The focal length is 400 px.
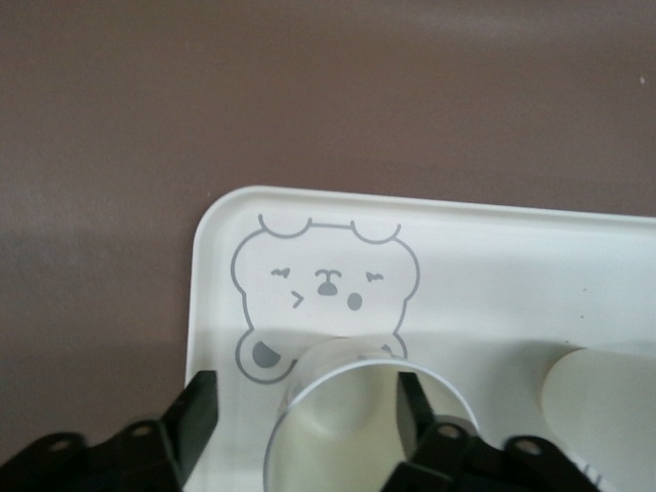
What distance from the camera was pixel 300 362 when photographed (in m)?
0.21

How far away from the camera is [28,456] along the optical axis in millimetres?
99

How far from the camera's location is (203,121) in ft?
0.69

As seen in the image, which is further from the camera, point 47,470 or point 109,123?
point 109,123

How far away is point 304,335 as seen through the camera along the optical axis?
21.3 cm

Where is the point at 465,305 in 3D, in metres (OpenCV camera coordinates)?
(0.077, 0.032, 0.227)

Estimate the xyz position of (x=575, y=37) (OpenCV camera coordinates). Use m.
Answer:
(0.150, -0.131, 0.242)

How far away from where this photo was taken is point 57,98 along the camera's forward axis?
0.663ft

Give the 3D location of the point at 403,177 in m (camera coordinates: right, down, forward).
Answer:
(0.041, -0.041, 0.225)

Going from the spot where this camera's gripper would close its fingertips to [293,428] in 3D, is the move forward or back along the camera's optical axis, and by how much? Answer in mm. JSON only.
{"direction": "forward", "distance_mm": 32}

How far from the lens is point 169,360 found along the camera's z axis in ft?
0.68

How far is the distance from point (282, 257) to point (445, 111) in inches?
4.97

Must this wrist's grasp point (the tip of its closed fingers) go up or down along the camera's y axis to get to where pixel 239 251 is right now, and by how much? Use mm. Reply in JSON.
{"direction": "up", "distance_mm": 62}

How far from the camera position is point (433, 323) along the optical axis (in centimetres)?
22.3

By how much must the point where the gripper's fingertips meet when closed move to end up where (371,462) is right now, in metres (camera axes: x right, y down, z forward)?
(0.029, 0.038, 0.021)

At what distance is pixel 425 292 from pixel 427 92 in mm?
115

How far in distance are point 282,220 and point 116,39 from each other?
5.07 inches

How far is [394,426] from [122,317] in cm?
14.9

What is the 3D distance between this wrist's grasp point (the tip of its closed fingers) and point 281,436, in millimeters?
25

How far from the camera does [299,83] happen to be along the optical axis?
0.717 feet

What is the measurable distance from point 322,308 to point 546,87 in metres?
0.19

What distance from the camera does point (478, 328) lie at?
227mm

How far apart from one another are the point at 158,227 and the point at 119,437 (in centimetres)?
12.2

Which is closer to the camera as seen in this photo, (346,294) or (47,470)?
(47,470)
